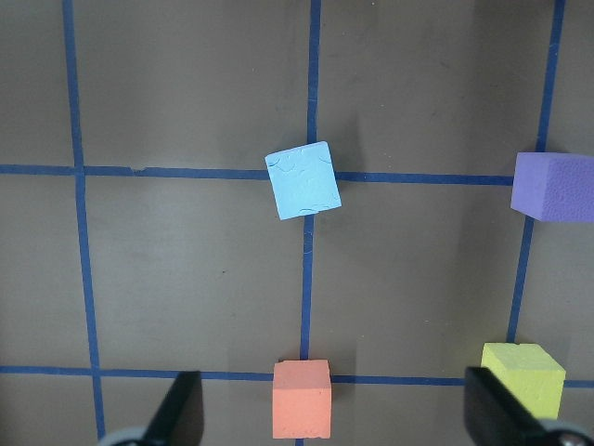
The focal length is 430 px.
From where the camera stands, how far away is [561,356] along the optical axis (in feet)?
1.641

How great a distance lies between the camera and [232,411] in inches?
20.47

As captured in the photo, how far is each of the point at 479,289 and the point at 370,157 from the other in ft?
0.634

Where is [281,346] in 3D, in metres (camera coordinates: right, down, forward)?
(-0.020, 0.142, 0.500)

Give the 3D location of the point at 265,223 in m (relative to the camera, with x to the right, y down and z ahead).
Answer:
(-0.036, 0.000, 0.467)

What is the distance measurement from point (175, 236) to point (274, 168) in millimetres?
150

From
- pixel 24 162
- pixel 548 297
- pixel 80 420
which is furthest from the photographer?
pixel 80 420

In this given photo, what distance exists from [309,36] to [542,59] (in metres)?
0.232

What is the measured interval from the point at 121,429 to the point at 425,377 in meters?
0.374

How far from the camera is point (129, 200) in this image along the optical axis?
462mm

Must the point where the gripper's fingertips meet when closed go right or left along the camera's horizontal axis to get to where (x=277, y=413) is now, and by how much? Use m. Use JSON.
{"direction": "left", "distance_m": 0.035}

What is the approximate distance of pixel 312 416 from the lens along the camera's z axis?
450 millimetres

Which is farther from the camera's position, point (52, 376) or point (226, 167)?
point (52, 376)

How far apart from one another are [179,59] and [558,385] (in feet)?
1.661

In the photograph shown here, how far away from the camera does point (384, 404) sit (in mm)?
516

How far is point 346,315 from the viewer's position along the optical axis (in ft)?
1.610

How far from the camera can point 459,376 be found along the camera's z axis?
1.664 ft

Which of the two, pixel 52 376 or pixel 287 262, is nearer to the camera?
pixel 287 262

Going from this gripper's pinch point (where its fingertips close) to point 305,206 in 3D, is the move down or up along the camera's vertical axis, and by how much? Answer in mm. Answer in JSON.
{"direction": "up", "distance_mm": 73}

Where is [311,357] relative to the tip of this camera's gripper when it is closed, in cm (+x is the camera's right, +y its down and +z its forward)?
(0.3, 9.9, 34.3)

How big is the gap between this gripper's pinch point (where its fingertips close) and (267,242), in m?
0.317

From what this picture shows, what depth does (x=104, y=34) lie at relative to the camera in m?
0.425

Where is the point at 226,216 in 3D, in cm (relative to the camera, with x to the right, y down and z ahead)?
(-7.8, -0.7, 46.6)

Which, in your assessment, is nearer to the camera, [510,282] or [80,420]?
[510,282]

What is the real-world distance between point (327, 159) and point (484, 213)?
0.634ft

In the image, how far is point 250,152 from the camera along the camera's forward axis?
45.0cm

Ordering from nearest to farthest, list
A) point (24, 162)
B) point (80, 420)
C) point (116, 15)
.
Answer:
point (116, 15) < point (24, 162) < point (80, 420)
